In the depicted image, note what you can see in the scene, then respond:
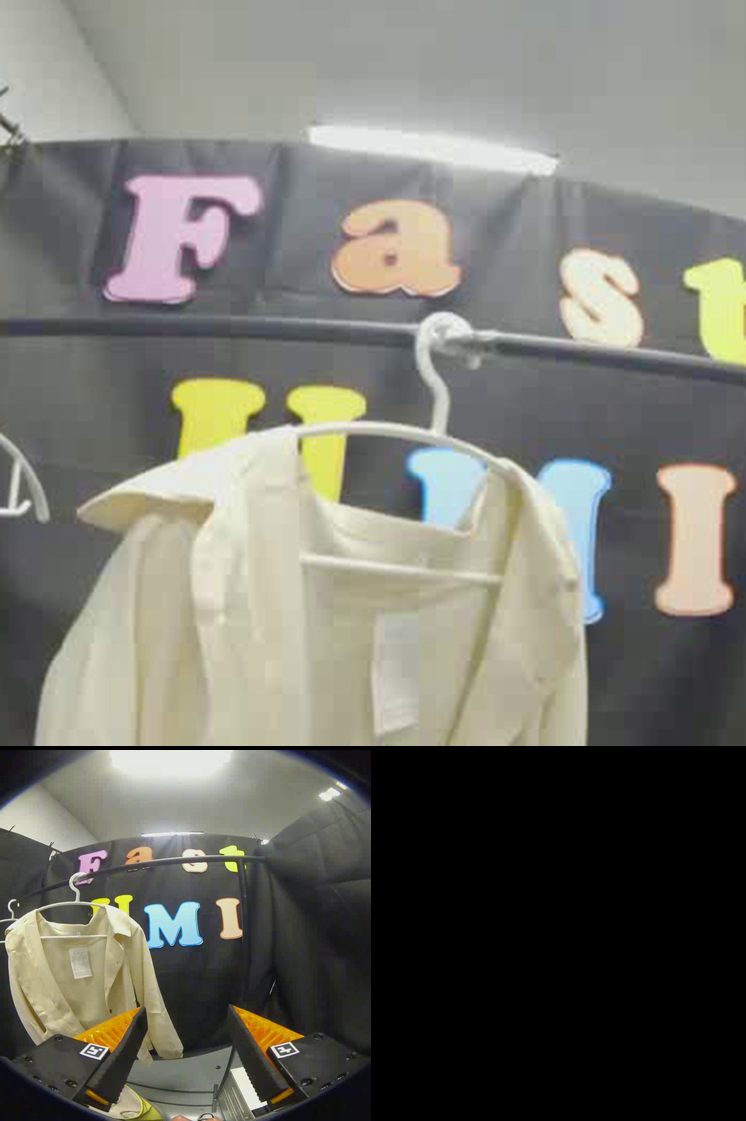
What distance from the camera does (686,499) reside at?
111.3 centimetres

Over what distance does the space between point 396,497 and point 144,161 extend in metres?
0.969

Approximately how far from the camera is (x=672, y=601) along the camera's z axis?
1052 millimetres

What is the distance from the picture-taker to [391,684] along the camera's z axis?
0.455 meters

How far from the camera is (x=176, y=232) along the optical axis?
1.312m

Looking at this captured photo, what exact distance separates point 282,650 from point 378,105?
283.5 cm

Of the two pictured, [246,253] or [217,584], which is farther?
[246,253]

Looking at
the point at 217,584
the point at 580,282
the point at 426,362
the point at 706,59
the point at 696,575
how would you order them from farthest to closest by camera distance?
the point at 706,59 > the point at 580,282 > the point at 696,575 > the point at 426,362 > the point at 217,584

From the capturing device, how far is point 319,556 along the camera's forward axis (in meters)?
0.410

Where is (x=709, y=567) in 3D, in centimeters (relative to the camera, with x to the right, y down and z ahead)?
(60.9, 35.6, 106.7)

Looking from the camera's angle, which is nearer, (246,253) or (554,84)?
(246,253)

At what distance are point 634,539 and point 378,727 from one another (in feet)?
2.582

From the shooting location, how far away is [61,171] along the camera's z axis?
135.1 cm

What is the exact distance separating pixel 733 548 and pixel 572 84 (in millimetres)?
2139

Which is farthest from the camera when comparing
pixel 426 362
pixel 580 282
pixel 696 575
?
pixel 580 282

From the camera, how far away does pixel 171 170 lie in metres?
1.376

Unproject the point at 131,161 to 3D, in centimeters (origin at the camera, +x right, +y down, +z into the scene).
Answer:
(-50.3, -55.0, 137.8)

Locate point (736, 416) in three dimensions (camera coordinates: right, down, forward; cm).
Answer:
(69.7, 5.9, 118.0)

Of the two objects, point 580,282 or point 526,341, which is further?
point 580,282

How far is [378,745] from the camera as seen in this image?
453 mm

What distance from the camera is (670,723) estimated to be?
0.968 metres

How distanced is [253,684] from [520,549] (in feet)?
0.809

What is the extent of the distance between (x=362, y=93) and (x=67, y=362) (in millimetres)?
2105
